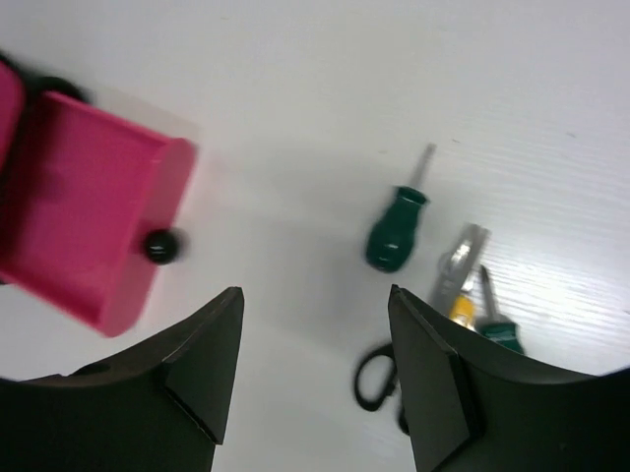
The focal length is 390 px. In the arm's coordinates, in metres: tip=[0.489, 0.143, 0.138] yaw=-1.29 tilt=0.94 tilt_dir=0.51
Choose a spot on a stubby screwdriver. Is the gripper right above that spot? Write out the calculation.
Stubby screwdriver: at (397, 228)
Spot straight below the gripper: (376, 278)
Offset right in the image ≈ 0.018 m
Offset up in the image ≈ 0.035 m
Image right, in the arm's axes = (cos(yaw), sin(yaw)) = (cos(-1.29), sin(-1.29)) = (0.277, -0.961)
Image up, in the arm's axes = (-sin(yaw), cos(yaw)) = (0.961, 0.277)
Move = offset right × image right + offset up × image up = 0.018 × (0.277, -0.961) + 0.035 × (0.961, 0.277) = (0.039, -0.008) m
Goal = tip + move = (0.489, 0.143) + (0.039, -0.008) = (0.528, 0.135) m
Length of the move = √(0.039² + (-0.008)²) = 0.040 m
Lined up (within 0.02 m)? 0.040 ≥ 0.02, so no
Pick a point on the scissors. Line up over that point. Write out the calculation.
Scissors: at (379, 379)
Spot straight below the gripper: (376, 278)
Offset right in the image ≈ 0.001 m
Offset up in the image ≈ -0.075 m
Image right, in the arm's axes = (cos(yaw), sin(yaw)) = (cos(-1.29), sin(-1.29)) = (0.277, -0.961)
Image up, in the arm's axes = (-sin(yaw), cos(yaw)) = (0.961, 0.277)
Move = offset right × image right + offset up × image up = 0.001 × (0.277, -0.961) + (-0.075) × (0.961, 0.277) = (-0.072, -0.022) m
Goal = tip + move = (0.489, 0.143) + (-0.072, -0.022) = (0.417, 0.121) m
Length of the move = √((-0.072)² + (-0.022)²) = 0.075 m
Lined up before the move (within 0.02 m)? 0.075 ≥ 0.02, so no
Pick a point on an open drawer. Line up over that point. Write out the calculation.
Open drawer: at (84, 221)
Spot straight below the gripper: (376, 278)
Offset right in the image ≈ -0.267 m
Offset up in the image ≈ 0.052 m
Image right, in the arm's axes = (cos(yaw), sin(yaw)) = (cos(-1.29), sin(-1.29)) = (0.277, -0.961)
Image up, in the arm's axes = (-sin(yaw), cos(yaw)) = (0.961, 0.277)
Move = offset right × image right + offset up × image up = -0.267 × (0.277, -0.961) + 0.052 × (0.961, 0.277) = (-0.024, 0.271) m
Goal = tip + move = (0.489, 0.143) + (-0.024, 0.271) = (0.465, 0.414) m
Length of the move = √((-0.024)² + 0.271²) = 0.272 m
Lined up before the move (within 0.02 m)? 0.272 ≥ 0.02, so no
